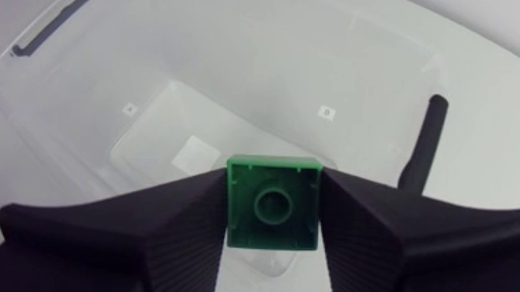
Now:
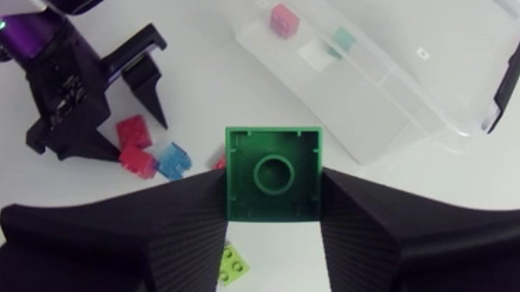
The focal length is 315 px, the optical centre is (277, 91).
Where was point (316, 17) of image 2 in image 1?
hidden
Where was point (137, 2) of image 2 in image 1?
[19, 137]
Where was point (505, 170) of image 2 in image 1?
hidden
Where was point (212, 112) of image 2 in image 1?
hidden
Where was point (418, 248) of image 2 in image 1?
on the gripper
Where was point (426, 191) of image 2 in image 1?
hidden
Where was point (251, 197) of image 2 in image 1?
on the gripper
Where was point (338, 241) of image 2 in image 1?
on the gripper
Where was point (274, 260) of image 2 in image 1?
out of view
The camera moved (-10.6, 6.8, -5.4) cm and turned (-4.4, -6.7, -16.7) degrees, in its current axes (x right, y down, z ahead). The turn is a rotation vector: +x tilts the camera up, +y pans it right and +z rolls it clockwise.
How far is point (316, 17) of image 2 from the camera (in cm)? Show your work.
Match in image 1: hidden, so can't triangulate
Depth by eye ≈ 19.2 cm
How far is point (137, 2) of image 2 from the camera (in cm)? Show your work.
Match in image 1: (19, 137)
Lens distortion: too large to triangulate
Depth by eye ≈ 40.8 cm
